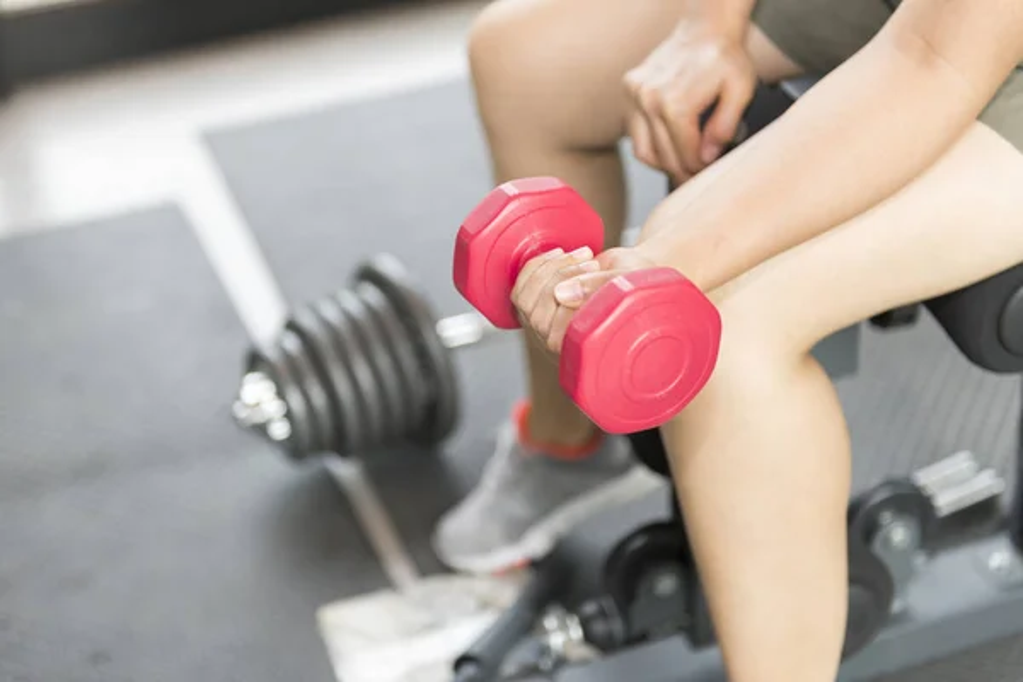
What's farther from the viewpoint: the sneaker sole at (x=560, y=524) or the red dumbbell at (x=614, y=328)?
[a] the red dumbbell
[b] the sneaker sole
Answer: [b]
